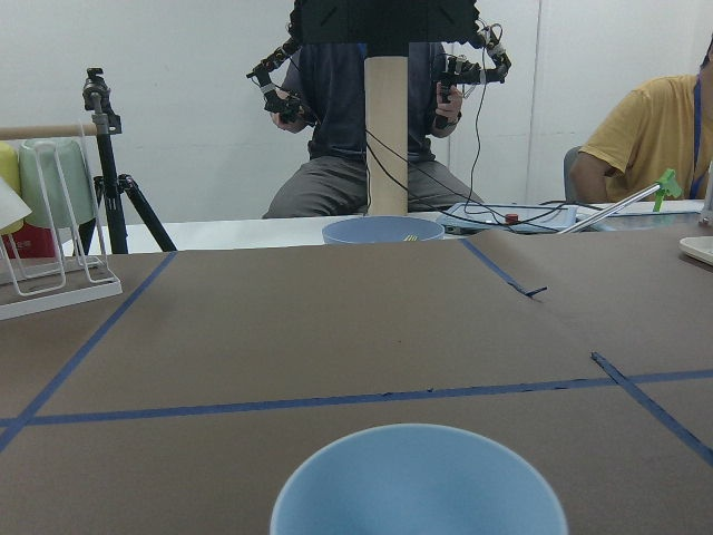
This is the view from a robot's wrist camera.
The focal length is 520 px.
Quick one: the spot at x=673, y=404 nearer the lens than the spot at x=518, y=137? Answer yes or no. yes
Note to self: check how much farther the spot at x=212, y=336 is from the camera than the spot at x=312, y=436. Tell me briefly. The gap is 13.8 cm.
Between the spot at x=270, y=497 and the spot at x=552, y=338, which is at greater depth? Tell me briefly. The spot at x=552, y=338 is the more distant one.
Estimate how far from the lens the spot at x=144, y=412 is. Tell me briefly. Roughly 34.0 cm from the viewpoint.
